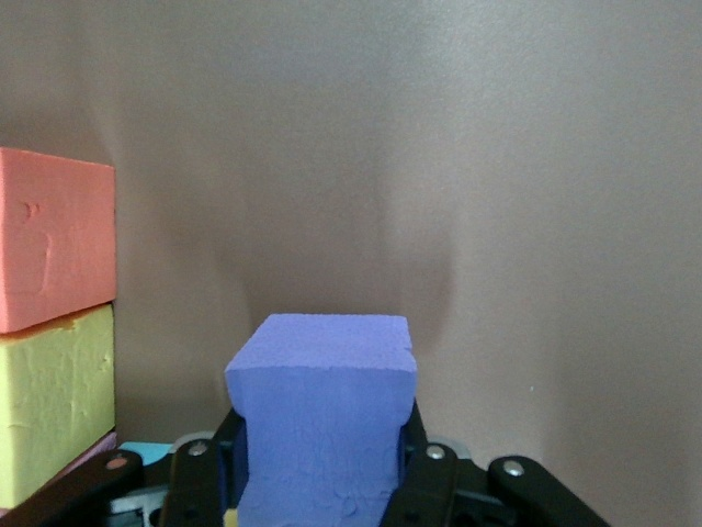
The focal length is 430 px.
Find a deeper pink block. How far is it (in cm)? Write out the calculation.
Location: (57, 200)
Endpoints: (58, 157), (58, 316)
Apparent span = 316 - 157 = 159 px
True span ≈ 6.0 cm
Depth = focal length * true span / apparent span = 430 * 6.0 / 159 = 16.2 cm
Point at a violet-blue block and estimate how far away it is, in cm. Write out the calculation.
Location: (323, 384)
Endpoints: (246, 420), (407, 420)
Apparent span = 407 - 246 = 161 px
True span ≈ 5.1 cm
Depth = focal length * true span / apparent span = 430 * 5.1 / 161 = 13.6 cm
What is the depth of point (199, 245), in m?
0.192
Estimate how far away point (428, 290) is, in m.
0.189
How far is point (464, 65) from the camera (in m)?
0.175
